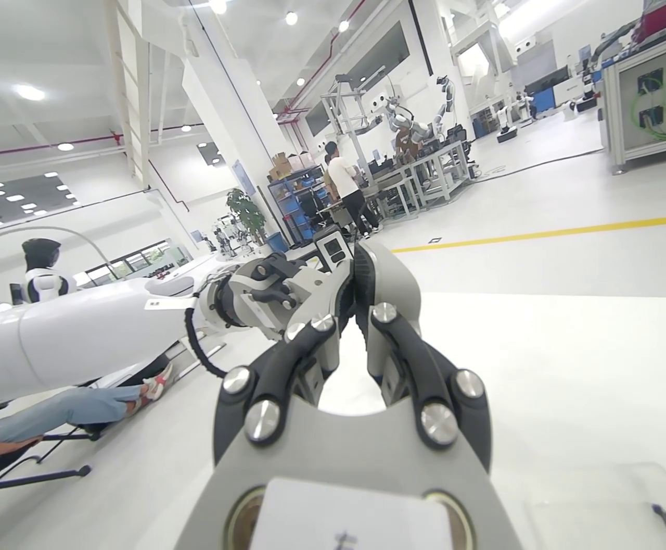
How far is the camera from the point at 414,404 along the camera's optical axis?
62mm

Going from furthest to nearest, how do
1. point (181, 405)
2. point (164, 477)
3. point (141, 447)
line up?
1. point (181, 405)
2. point (141, 447)
3. point (164, 477)

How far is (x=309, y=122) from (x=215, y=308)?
25.085 feet

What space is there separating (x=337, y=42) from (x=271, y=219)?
183.88 inches

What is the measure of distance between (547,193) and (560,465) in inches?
118.33

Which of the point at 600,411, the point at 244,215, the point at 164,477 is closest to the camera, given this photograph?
the point at 600,411

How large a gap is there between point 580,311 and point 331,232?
0.39 metres

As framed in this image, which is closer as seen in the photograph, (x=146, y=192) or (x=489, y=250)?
(x=489, y=250)

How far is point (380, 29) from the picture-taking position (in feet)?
17.80

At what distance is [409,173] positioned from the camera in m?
3.91

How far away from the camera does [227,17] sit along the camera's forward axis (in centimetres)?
436.9

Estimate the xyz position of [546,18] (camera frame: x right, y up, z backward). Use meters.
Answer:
(3.933, 4.863, -4.685)

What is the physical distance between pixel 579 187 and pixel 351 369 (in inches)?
117.52

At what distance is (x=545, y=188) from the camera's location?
2.56m

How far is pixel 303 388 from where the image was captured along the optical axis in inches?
2.93

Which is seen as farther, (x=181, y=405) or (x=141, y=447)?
(x=181, y=405)

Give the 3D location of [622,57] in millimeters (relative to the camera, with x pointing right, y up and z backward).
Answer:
(2249, 1669, -1905)

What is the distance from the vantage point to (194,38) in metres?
4.10

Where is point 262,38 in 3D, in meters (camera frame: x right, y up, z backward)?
(-1.965, 4.741, -5.031)

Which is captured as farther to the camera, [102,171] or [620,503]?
[102,171]

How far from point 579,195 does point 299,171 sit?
4441 mm

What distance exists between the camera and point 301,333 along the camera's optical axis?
0.08 meters

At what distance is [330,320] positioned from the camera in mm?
86
